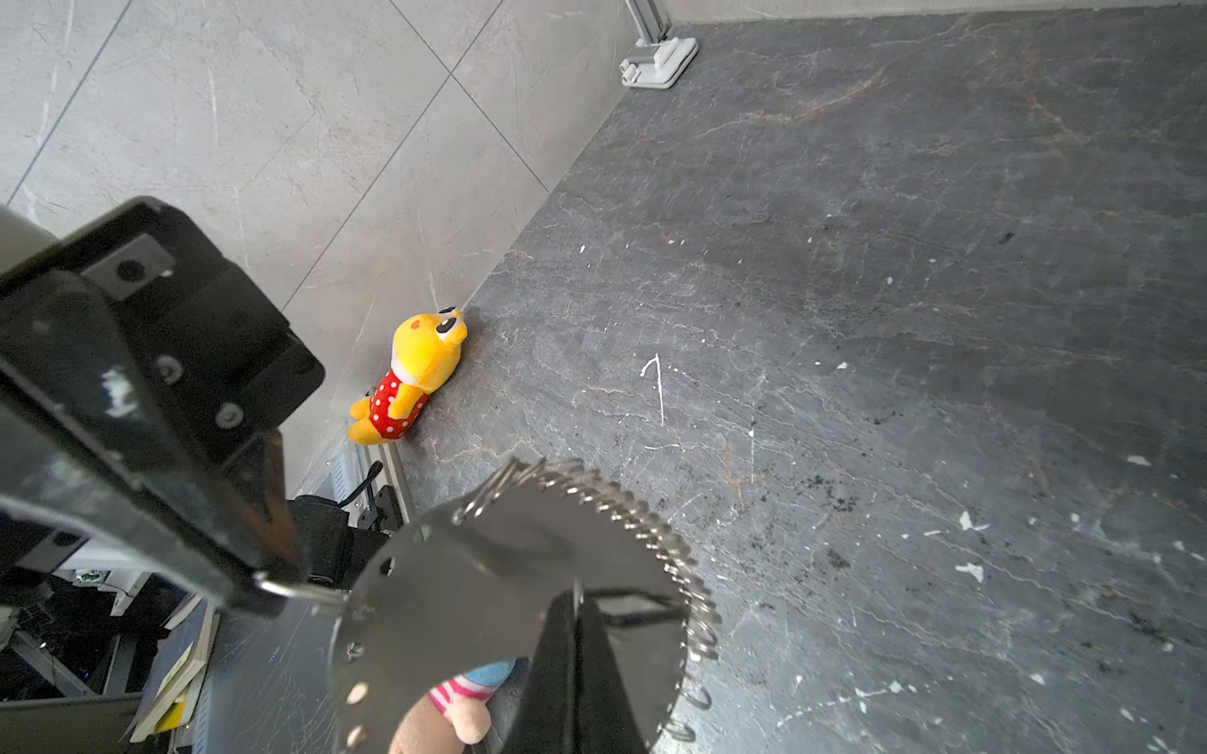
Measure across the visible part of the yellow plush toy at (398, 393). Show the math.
Physical size ≈ 20.4 cm
Endpoints: (369, 444), (449, 308)
Apparent size = √((449 − 369)² + (444 − 308)²) = 158 px
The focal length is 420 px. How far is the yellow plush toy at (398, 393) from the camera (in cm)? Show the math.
Distance = focal length × physical size / apparent size = 420 × 20.4 / 158 = 54.2 cm
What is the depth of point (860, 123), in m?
0.38
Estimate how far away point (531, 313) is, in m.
0.55
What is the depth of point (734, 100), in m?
0.48
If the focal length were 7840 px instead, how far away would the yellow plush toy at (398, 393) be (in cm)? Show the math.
Distance = focal length × physical size / apparent size = 7840 × 20.4 / 158 = 1012.3 cm
